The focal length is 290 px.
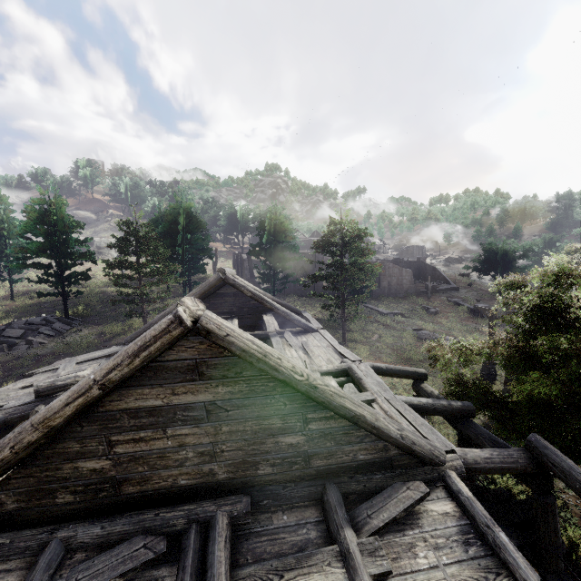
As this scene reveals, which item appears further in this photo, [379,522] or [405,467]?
[405,467]

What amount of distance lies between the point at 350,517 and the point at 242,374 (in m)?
2.86

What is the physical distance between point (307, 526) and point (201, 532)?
158 cm

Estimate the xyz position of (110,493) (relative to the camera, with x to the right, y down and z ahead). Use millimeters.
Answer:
(-2767, 3116, 4461)

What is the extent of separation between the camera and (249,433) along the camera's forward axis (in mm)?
4691

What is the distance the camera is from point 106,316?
87.9 feet

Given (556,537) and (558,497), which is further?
(558,497)

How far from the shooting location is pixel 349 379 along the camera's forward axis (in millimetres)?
9445

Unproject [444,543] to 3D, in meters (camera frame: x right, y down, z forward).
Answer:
(2.30, 3.78, 4.34)

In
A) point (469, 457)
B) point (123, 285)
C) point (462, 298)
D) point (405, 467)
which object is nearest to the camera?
point (405, 467)

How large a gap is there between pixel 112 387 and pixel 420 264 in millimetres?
61344

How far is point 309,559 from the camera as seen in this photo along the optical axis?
401 cm

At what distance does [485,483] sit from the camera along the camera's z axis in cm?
1124

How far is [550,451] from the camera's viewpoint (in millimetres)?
5723

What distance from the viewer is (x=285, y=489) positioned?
191 inches

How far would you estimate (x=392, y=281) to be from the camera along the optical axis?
154ft

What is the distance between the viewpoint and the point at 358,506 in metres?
4.81

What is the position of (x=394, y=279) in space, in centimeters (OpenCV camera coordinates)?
(1678, -183, 4691)

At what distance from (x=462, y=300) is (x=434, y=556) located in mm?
48220

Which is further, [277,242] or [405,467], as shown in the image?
[277,242]

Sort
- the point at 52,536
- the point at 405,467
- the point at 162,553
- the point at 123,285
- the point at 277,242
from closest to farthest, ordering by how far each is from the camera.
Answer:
the point at 162,553
the point at 52,536
the point at 405,467
the point at 123,285
the point at 277,242

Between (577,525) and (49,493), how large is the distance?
597 inches

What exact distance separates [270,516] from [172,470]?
5.62ft
